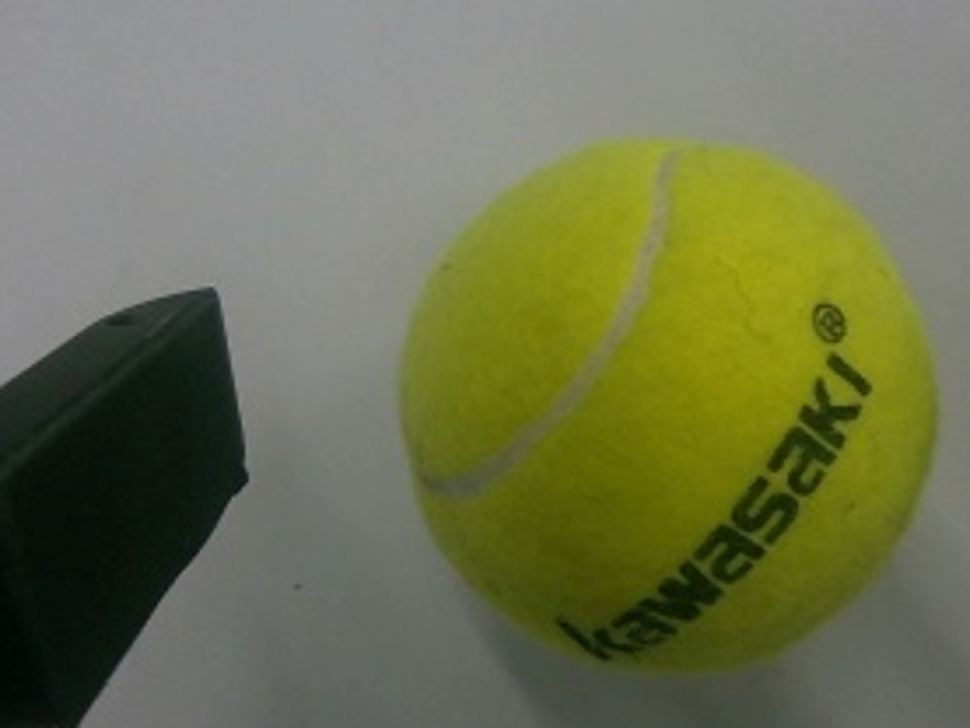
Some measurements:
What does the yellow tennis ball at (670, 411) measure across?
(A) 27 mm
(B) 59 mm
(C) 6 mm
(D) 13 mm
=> B
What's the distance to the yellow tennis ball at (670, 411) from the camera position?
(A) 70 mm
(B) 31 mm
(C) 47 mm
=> A
